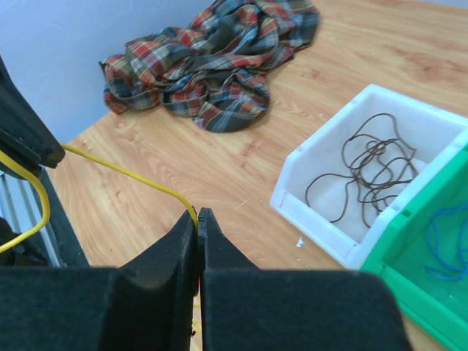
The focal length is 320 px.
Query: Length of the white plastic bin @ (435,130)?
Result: 0.187 m.
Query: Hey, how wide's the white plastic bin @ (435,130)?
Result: 0.119 m.
